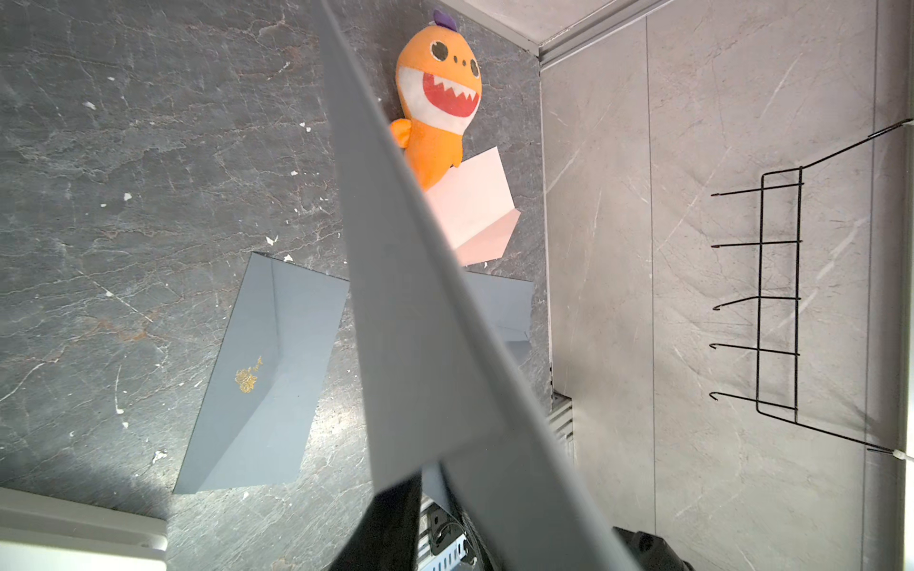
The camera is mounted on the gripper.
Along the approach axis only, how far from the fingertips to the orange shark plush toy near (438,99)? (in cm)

37.7 centimeters

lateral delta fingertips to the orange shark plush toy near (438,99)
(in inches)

left 0.8 inches

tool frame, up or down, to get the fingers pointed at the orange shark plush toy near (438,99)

up

